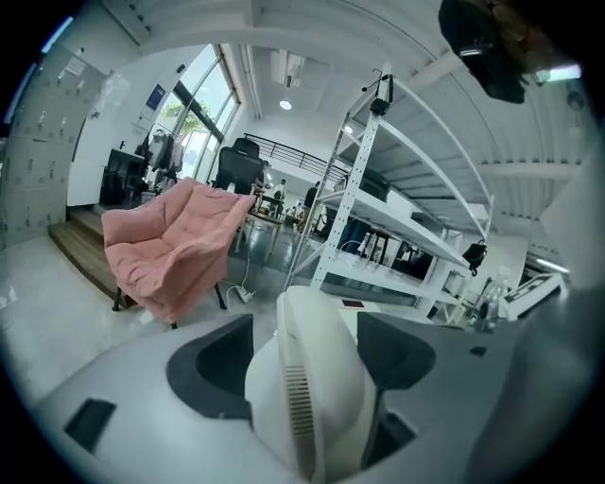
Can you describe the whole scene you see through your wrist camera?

You are in a bright indoor space with a high white ceiling, tall windows and a shiny pale floor. A padded seat stands on the left near a wooden step, and a metal shelving unit stands to the right of the center. Desks, a black office chair and some people can be seen further back.

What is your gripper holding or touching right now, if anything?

No object can be seen held in your gripper.

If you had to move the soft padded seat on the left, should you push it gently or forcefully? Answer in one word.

Gently

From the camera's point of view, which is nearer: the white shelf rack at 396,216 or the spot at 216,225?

The white shelf rack at 396,216.

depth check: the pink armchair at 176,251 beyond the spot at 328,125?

No.

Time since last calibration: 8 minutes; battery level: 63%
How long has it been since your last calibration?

8 minutes

